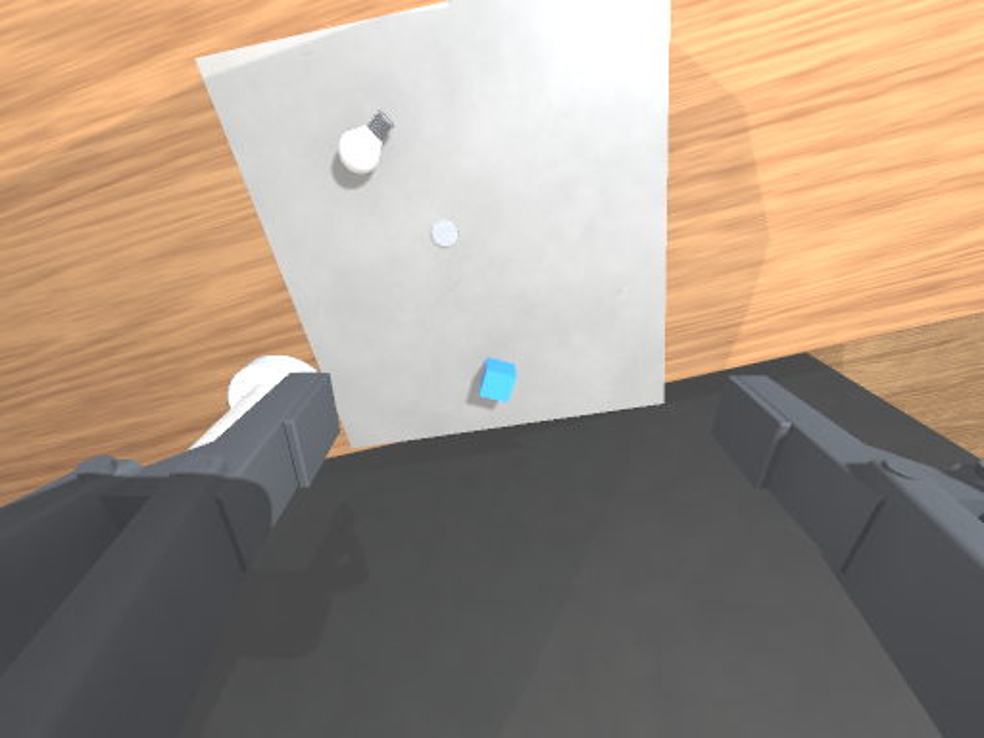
Operator: What is the separation between the fingertips and the block, in meters?
Robot: Approximately 0.258 m
Operator: The coin, left of the hand or right of it?
Robot: Left
Operator: The bulb — how far ahead of the fingertips along the approach axis, in meters?
Robot: Approximately 0.232 m
Operator: how do i move the hand so it points straight at the bulb, left/right and up/down
Measure in meters.
Robot: Left: 0.095 m / up: 0.065 m
Operator: How far off is the spot at pixel (x=840, y=91) from the hand's fingertips, in meters?
Robot: Approximately 0.362 m
